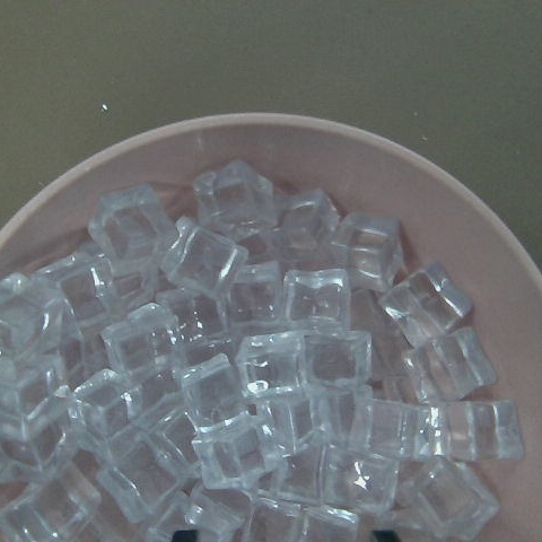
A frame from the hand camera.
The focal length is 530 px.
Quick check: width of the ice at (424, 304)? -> Approximately 2.8cm.
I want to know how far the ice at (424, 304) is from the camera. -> Approximately 21.7cm.
